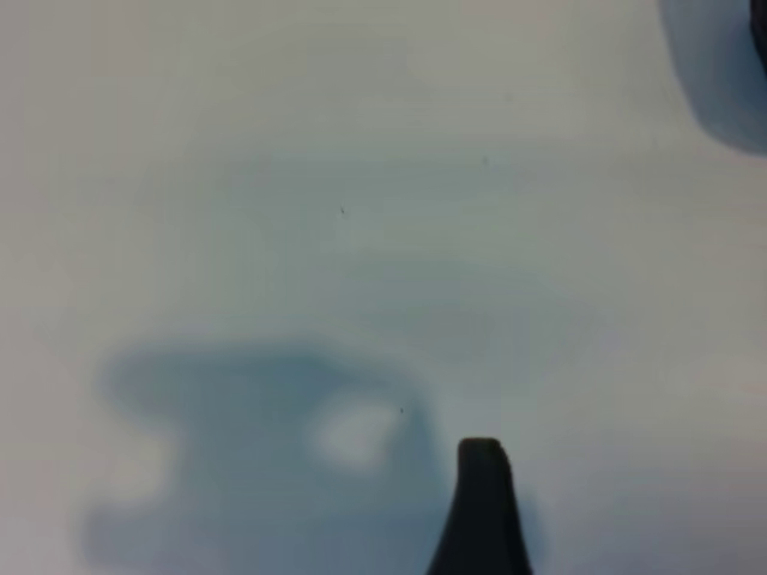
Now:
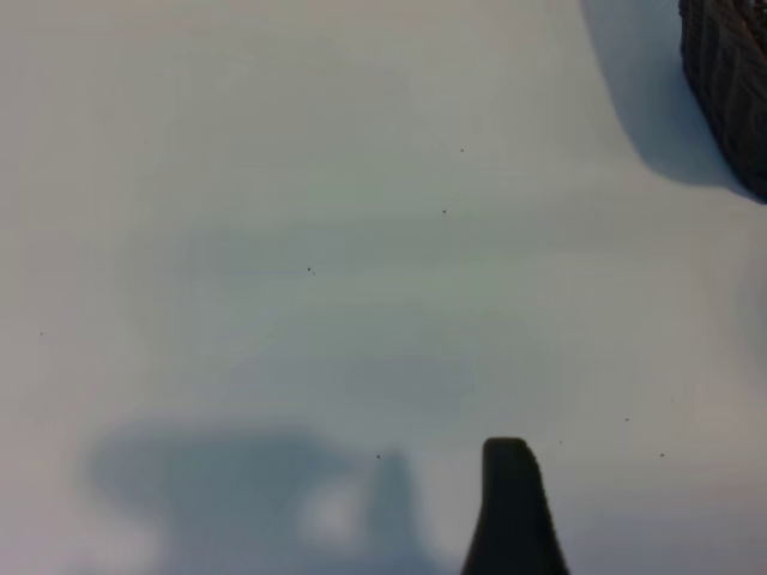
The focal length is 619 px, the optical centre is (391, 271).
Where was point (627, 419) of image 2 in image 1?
[646, 409]
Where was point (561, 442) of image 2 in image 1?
[576, 427]
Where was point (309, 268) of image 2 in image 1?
[334, 229]
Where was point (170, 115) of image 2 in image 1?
[201, 58]
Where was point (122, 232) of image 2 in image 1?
[147, 178]
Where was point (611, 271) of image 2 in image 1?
[645, 255]
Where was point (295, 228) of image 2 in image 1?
[322, 186]
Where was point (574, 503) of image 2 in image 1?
[584, 489]
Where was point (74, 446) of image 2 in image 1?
[91, 389]
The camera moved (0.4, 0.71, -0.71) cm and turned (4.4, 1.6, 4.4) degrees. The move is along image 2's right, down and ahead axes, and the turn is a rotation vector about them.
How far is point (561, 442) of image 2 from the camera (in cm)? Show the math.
In image 1: (576, 427)
Lens distortion: small
With the camera's turn undone = (576, 427) rotated by (-4.4, -1.6, -4.4) degrees = (574, 463)
Shift in y = 463 - 442 = 21 px
Pixels from centre = 463 - 271 = 192 px
Depth = (focal length · move down - pixels from centre · move ahead) / shift = (619 · 0.71 - 192 · (-0.71)) / 21 = (439.49 - (-136.32)) / 21 = 575.81 / 21 = 27.4 cm
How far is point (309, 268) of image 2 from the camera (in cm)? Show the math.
In image 1: (334, 229)
Lens distortion: small
With the camera's turn undone = (334, 229) rotated by (-4.4, -1.6, -4.4) degrees = (315, 282)
Shift in y = 282 - 268 = 14 px
Pixels from centre = 282 - 271 = 11 px
Depth = (focal length · move down - pixels from centre · move ahead) / shift = (619 · 0.71 - 11 · (-0.71)) / 14 = (439.49 - (-7.81)) / 14 = 447.3 / 14 = 31.9 cm
